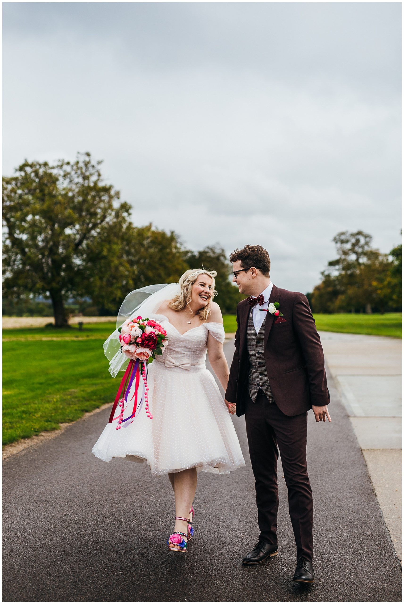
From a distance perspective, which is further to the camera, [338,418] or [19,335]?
[19,335]

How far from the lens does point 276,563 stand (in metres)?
3.70

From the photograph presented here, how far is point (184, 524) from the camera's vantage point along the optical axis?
3.86 meters

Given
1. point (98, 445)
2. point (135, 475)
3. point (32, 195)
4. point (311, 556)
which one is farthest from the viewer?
point (32, 195)

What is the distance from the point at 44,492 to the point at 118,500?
80cm

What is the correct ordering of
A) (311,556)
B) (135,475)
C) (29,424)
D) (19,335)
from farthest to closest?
(19,335) → (29,424) → (135,475) → (311,556)

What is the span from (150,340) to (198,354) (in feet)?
1.61

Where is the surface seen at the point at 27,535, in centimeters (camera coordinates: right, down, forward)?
(-143, 192, 411)

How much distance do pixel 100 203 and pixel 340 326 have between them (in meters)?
24.3

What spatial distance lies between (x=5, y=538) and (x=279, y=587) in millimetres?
2234

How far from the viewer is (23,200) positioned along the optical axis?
42375 millimetres

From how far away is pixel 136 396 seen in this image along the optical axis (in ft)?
13.6

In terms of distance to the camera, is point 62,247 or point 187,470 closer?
point 187,470

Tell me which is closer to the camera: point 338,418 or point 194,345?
point 194,345

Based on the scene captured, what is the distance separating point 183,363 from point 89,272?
39.7 meters

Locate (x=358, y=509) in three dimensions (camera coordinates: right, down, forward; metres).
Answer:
(1.48, 1.96, 4.73)

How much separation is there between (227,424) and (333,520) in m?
1.36

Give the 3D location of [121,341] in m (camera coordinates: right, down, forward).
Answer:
(-0.67, 0.33, 4.20)

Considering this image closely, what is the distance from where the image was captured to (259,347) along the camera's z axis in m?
3.85

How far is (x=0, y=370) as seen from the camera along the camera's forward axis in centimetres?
456

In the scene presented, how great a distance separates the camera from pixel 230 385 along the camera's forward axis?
4.09 meters

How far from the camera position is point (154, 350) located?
13.7ft

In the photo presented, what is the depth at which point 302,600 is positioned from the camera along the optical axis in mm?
3189
